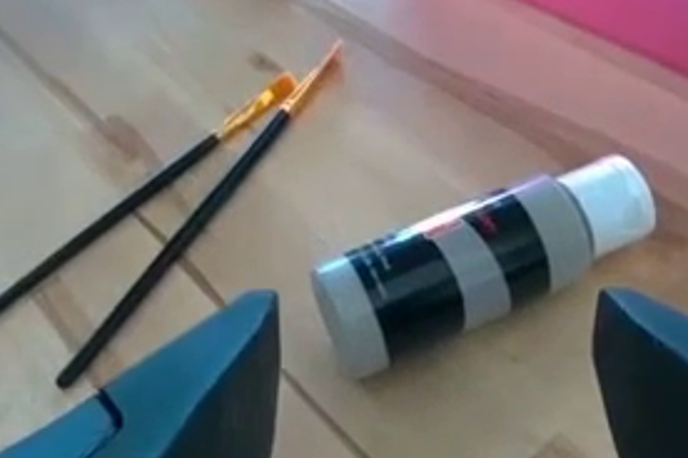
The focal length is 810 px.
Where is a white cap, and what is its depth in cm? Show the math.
Location: (609, 185)
Edges: (594, 163), (631, 242)
Span in the image = √((631 − 594)² + (242 − 163)²) = 87 px
Real span ≈ 2.6 cm
Distance from the camera = focal length × real span ÷ span in the image = 810 × 2.6 ÷ 87 = 24.2 cm
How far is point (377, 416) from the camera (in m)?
0.22
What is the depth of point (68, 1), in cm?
40.4
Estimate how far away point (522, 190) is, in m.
0.24
